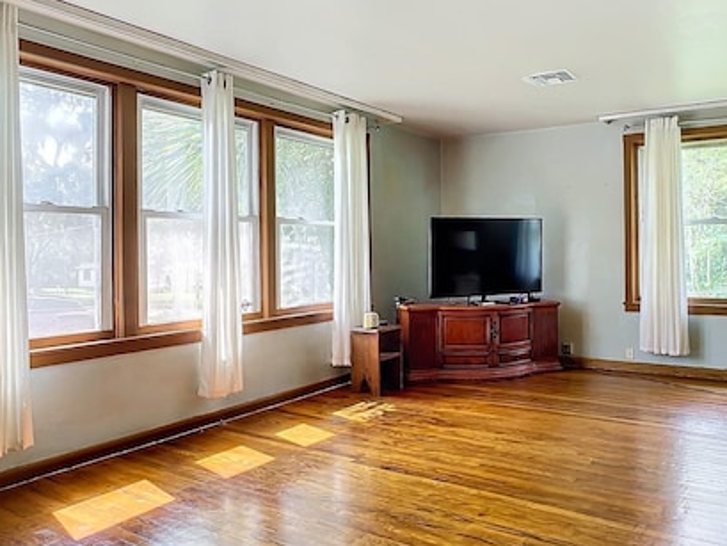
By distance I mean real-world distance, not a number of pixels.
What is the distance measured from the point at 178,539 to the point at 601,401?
3.56 meters

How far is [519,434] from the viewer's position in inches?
159

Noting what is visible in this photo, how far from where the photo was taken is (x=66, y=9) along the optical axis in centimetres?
333

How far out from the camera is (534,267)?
6.27 m

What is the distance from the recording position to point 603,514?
9.03ft

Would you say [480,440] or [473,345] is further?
[473,345]

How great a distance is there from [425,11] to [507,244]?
10.8 ft

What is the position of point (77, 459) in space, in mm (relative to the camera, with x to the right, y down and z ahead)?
(-1659, 1088, 3653)

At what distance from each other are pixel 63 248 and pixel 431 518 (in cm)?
262

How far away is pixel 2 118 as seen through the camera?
3.19 metres

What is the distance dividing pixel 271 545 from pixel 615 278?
4.78 meters

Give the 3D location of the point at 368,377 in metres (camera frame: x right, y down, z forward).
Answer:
(0.06, 0.94, 5.45)

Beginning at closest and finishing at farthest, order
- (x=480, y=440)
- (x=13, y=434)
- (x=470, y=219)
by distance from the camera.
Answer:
(x=13, y=434), (x=480, y=440), (x=470, y=219)

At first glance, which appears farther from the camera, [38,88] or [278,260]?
[278,260]

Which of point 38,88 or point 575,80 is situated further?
point 575,80

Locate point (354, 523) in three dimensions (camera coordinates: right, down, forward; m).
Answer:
(-0.03, 1.14, 2.77)

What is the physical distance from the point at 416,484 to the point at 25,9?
3293 millimetres

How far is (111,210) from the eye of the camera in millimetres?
3896

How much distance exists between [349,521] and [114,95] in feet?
9.63

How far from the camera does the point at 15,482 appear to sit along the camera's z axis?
11.0 ft

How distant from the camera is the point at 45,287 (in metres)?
3.62

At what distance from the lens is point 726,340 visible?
5.52m

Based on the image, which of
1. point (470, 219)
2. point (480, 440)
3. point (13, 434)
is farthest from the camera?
point (470, 219)
